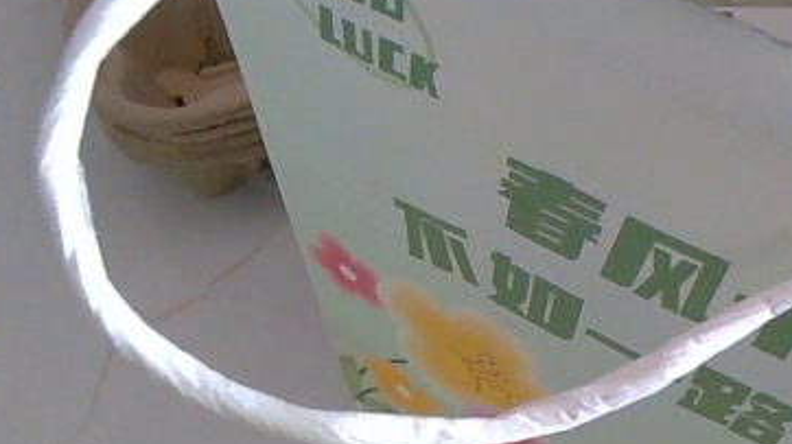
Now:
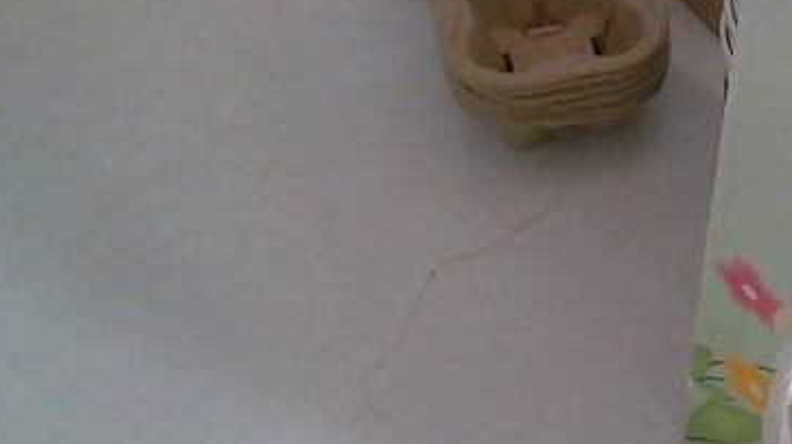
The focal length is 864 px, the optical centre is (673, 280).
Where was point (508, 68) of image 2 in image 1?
[175, 106]
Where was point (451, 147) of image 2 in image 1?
[128, 206]
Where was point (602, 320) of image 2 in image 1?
[324, 360]
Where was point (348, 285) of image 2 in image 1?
[8, 374]
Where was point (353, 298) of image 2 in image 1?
[15, 388]
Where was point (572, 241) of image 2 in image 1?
[280, 284]
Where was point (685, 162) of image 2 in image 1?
hidden
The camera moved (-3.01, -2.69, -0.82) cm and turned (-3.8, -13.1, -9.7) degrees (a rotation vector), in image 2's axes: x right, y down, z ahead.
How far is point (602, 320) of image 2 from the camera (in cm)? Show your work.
Match in image 1: (324, 360)
Lens distortion: small
Corrected for the turn = (324, 360) rotated by (3.8, 13.1, 9.7) degrees = (534, 259)
Shift in x = 534 - 602 = -68 px
Pixels from centre = 534 - 673 = -139 px
Depth = (focal length * move right - pixels from centre * move ahead) / shift = (864 * (-3.01) - (-139) * (-0.82)) / (-68) = (-2600.64 - 113.98) / (-68) = -2714.62 / (-68) = 39.9 cm
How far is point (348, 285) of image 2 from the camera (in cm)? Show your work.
Match in image 1: (8, 374)
Lens distortion: too large to triangulate
Depth ≈ 39.3 cm
